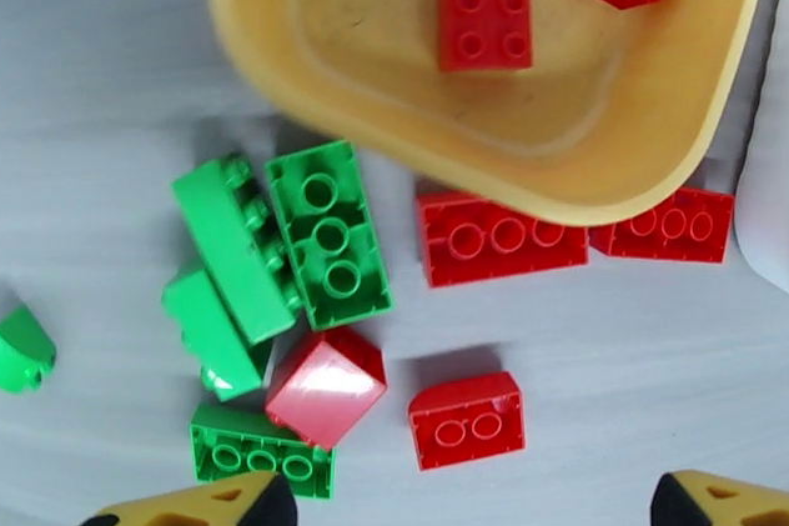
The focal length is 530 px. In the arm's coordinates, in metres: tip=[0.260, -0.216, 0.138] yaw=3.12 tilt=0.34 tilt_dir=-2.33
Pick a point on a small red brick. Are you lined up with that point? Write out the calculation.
Small red brick: at (467, 419)
Spot straight below the gripper: (386, 304)
Offset right in the picture: about 0.029 m
Offset up in the picture: about -0.046 m
Picture right, in the arm's axes = (cos(yaw), sin(yaw)) = (cos(3.12), sin(3.12)) = (-1.000, 0.022)
Picture up, in the arm's axes = (-sin(yaw), cos(yaw)) = (-0.022, -1.000)
Move = offset right * picture right + offset up * picture up = 0.029 * (-1.000, 0.022) + (-0.046) * (-0.022, -1.000) = (-0.028, 0.047) m
New position = tip + move = (0.260, -0.216) + (-0.028, 0.047) = (0.232, -0.169) m
Length of the move = sqrt((-0.028)^2 + 0.047^2) = 0.055 m
Lined up (within 0.02 m)? 0.055 >= 0.02, so no
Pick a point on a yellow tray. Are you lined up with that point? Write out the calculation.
Yellow tray: at (641, 158)
Spot straight below the gripper: (386, 304)
Offset right in the picture: about 0.081 m
Offset up in the picture: about 0.063 m
Picture right, in the arm's axes = (cos(yaw), sin(yaw)) = (cos(3.12), sin(3.12)) = (-1.000, 0.022)
Picture up, in the arm's axes = (-sin(yaw), cos(yaw)) = (-0.022, -1.000)
Move = offset right * picture right + offset up * picture up = 0.081 * (-1.000, 0.022) + 0.063 * (-0.022, -1.000) = (-0.082, -0.061) m
New position = tip + move = (0.260, -0.216) + (-0.082, -0.061) = (0.178, -0.277) m
Length of the move = sqrt((-0.082)^2 + (-0.061)^2) = 0.102 m
Lined up (within 0.02 m)? 0.102 >= 0.02, so no
